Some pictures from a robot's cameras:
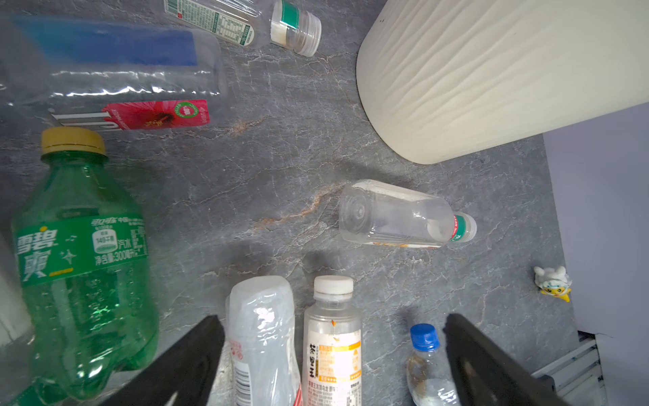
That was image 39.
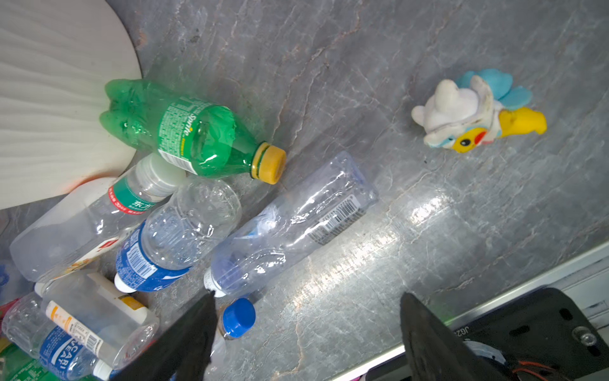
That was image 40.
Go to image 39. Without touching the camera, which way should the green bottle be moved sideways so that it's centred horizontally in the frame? right
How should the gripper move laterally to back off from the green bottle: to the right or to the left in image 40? right
